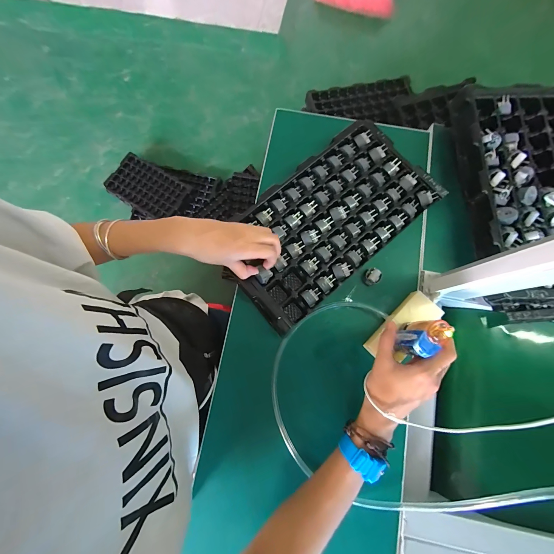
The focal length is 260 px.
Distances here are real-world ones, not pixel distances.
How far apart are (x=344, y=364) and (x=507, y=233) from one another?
306 millimetres

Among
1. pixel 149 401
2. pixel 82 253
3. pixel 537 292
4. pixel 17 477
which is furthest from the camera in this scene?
pixel 537 292

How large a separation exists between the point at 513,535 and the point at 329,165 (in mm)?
601

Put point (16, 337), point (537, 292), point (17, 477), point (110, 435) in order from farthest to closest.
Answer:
point (537, 292)
point (110, 435)
point (16, 337)
point (17, 477)

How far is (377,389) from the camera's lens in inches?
13.08

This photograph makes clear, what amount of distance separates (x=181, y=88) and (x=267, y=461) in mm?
1651

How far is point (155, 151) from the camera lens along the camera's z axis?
1340mm

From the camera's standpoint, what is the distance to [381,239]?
1.403 feet

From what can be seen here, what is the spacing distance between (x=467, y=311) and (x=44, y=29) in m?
2.645

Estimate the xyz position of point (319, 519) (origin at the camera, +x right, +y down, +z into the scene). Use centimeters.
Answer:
(4.9, 27.7, 29.4)

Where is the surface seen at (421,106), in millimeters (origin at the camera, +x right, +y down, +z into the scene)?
(335, -395, 611)

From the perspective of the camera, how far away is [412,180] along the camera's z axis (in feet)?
1.458

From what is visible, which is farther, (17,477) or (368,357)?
(368,357)

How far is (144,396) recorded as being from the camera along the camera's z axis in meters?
0.273

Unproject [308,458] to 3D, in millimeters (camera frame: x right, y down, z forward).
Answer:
(44, 260, 370)

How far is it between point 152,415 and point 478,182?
554mm

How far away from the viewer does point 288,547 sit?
28.7 centimetres

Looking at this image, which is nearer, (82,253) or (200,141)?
(82,253)

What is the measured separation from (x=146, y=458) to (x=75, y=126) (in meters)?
1.823

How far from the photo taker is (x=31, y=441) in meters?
0.167

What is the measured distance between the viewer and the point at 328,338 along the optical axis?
0.444 meters

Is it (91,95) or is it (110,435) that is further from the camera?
(91,95)

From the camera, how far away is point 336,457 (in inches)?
12.95
